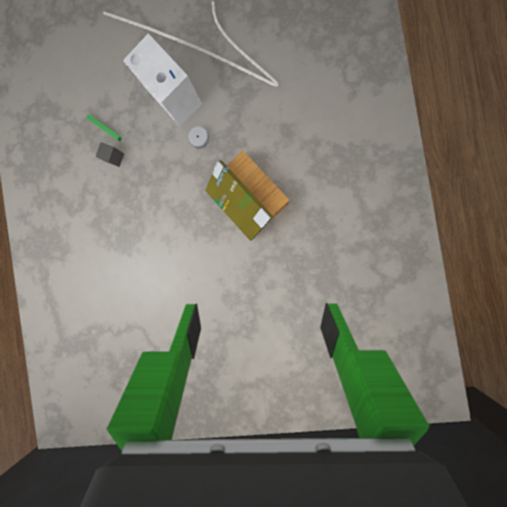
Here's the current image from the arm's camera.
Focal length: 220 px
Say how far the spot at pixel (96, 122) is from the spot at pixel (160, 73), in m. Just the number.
0.189
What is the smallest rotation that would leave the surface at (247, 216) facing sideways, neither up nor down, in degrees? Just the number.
47
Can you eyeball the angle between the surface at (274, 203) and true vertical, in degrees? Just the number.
90
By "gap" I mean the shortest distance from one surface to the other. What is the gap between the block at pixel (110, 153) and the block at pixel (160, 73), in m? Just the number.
0.123
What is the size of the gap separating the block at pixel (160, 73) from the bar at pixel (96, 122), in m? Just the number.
0.105
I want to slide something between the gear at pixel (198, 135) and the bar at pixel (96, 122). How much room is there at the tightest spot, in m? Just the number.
0.148
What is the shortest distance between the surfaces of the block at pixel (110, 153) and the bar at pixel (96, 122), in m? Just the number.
0.020
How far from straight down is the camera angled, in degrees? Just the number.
7
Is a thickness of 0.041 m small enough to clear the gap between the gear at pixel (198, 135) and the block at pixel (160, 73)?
No
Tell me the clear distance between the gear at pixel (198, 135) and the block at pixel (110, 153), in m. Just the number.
0.144
